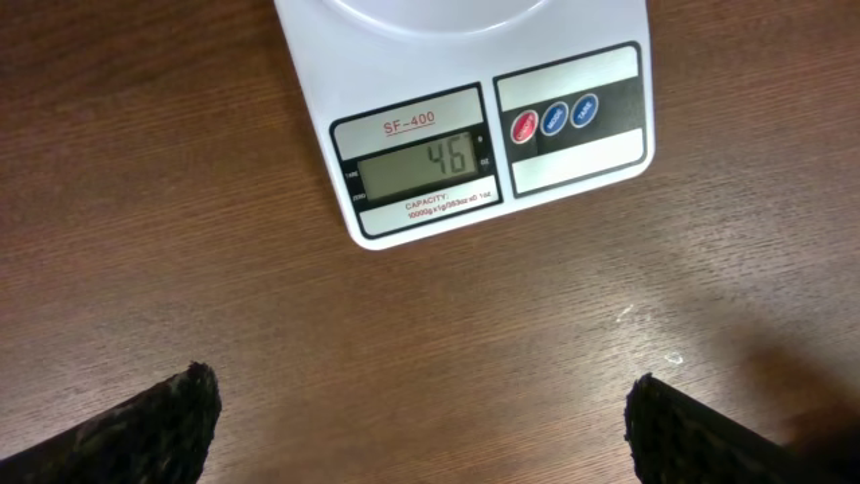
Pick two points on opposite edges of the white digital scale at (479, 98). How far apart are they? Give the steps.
Real size ≈ 15.6 cm
Edges: (313, 125), (653, 125)
Size in the image = 653 - 313 = 340 px
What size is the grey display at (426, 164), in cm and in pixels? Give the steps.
Real size ≈ 5.1 cm
Edges: (363, 182), (473, 151)
Size in the image = √((473 - 363)² + (182 - 151)²) = 114 px
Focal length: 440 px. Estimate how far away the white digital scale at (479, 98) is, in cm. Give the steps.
Depth = focal length · real size / size in the image = 440 · 15.6 / 340 = 20.2 cm
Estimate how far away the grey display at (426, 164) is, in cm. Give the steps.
Depth = focal length · real size / size in the image = 440 · 5.1 / 114 = 19.7 cm
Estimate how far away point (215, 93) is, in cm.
19.8
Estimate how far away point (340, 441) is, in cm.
24.3
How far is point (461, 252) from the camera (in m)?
0.226
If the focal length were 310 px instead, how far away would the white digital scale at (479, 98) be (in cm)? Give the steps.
Depth = focal length · real size / size in the image = 310 · 15.6 / 340 = 14.2 cm
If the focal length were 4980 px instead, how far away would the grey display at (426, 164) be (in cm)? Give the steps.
Depth = focal length · real size / size in the image = 4980 · 5.1 / 114 = 222.8 cm
